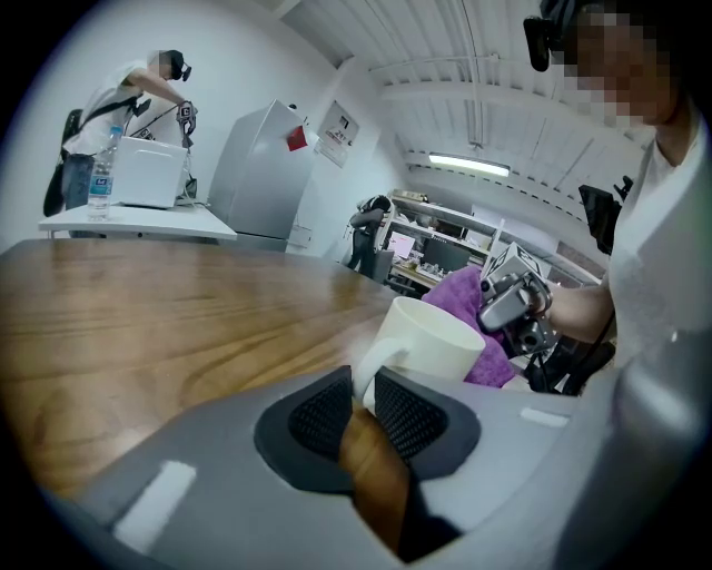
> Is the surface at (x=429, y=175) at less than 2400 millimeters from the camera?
No
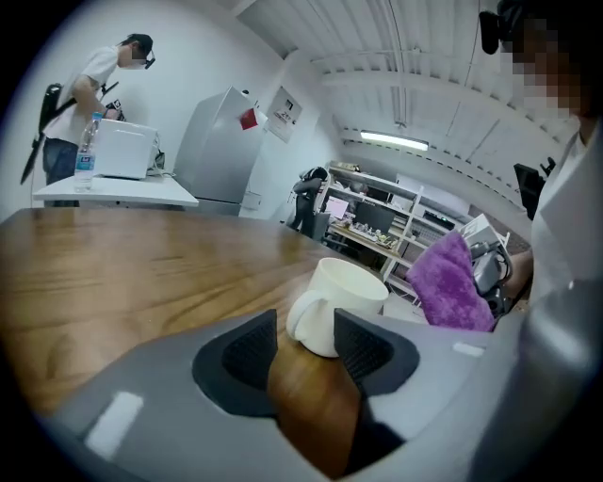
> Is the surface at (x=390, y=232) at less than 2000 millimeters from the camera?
No
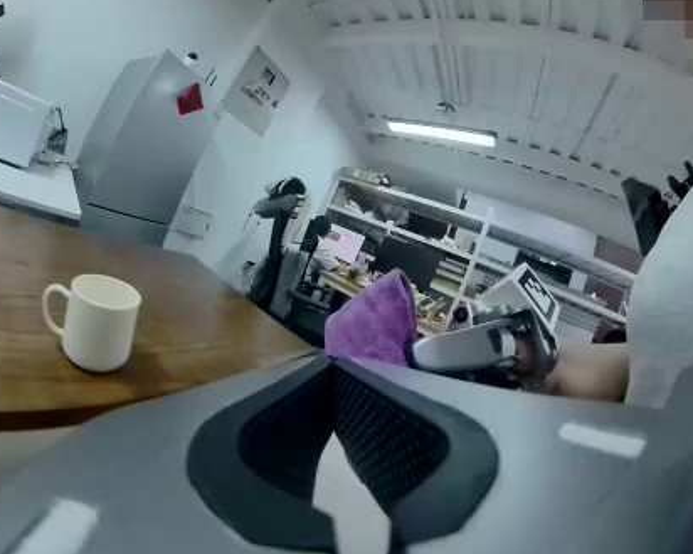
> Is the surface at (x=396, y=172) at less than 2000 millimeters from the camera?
No
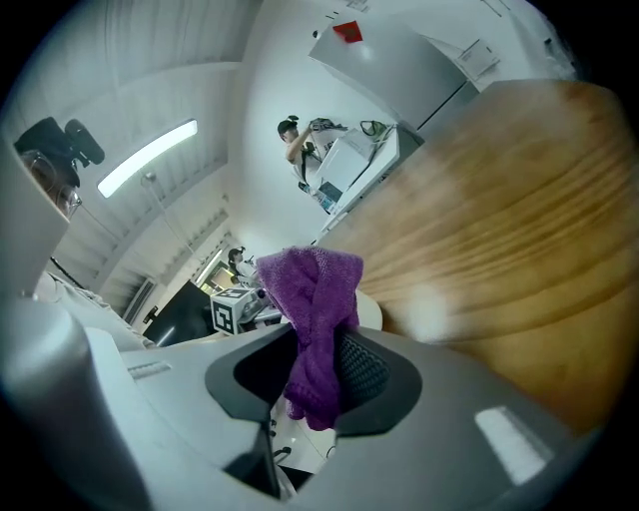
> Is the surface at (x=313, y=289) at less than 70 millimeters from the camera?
No
